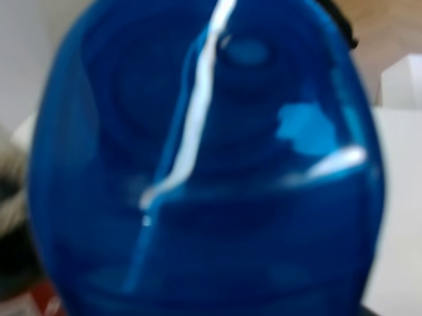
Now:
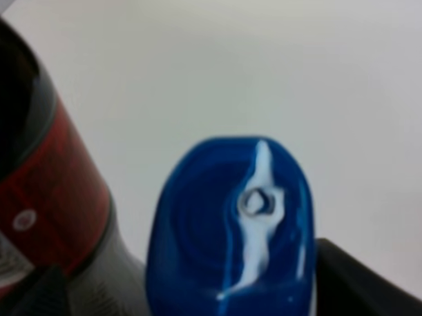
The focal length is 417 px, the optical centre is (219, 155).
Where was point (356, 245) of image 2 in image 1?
out of view
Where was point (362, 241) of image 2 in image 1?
out of view
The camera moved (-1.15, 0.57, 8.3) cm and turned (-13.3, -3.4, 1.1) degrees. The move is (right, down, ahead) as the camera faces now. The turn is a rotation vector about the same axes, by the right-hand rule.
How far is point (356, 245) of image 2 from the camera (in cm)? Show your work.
Same point in image 1: out of view, so can't triangulate
Estimated depth: about 23.4 cm
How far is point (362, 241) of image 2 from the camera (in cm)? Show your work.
Same point in image 1: out of view, so can't triangulate
Estimated depth: about 23.6 cm
